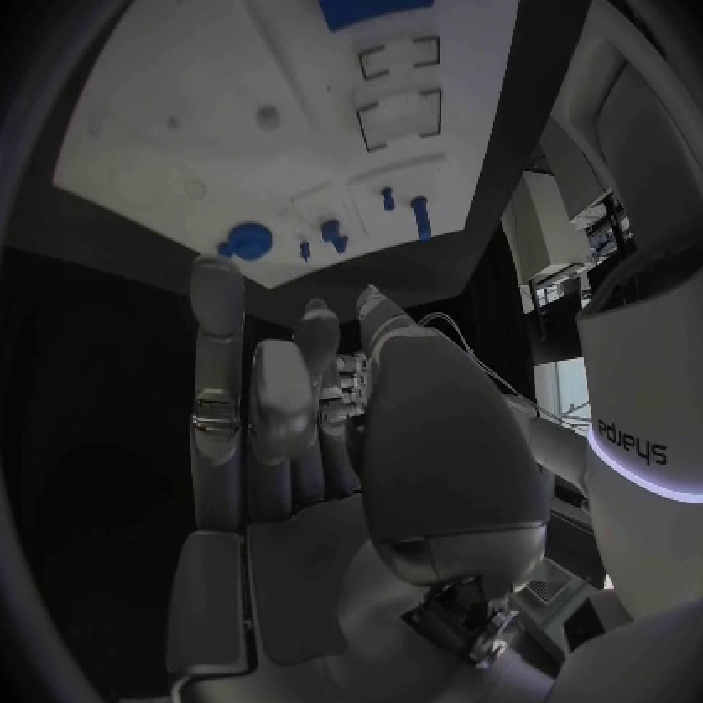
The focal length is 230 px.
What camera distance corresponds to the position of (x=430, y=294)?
653 millimetres

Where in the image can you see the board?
(183, 114)

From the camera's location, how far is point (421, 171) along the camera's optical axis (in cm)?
21.5

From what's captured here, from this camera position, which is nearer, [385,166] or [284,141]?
[284,141]

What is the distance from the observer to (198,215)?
21.3 centimetres

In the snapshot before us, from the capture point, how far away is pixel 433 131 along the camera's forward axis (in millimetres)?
154

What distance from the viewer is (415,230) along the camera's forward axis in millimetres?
327

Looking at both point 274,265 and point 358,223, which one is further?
point 274,265

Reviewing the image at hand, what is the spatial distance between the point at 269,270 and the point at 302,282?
0.276ft

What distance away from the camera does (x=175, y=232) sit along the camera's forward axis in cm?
22.2

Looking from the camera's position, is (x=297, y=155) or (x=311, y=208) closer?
(x=297, y=155)

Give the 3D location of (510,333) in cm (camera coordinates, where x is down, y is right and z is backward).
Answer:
(-10.8, 104.0, -126.2)

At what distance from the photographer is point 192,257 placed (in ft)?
0.913

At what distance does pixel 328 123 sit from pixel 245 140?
69 mm

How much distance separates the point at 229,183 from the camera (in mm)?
183

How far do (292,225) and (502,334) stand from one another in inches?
58.09

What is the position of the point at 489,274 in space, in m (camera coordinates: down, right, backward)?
(-0.419, 0.903, -1.304)

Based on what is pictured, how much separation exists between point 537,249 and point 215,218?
161.8cm
